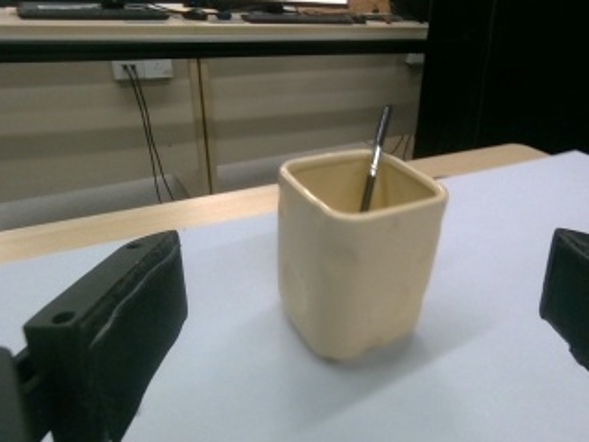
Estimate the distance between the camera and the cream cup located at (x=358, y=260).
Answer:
About 20.4 cm.
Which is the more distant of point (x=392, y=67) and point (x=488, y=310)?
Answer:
Point (x=392, y=67).
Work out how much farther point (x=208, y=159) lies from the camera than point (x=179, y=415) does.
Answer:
About 129.3 cm.
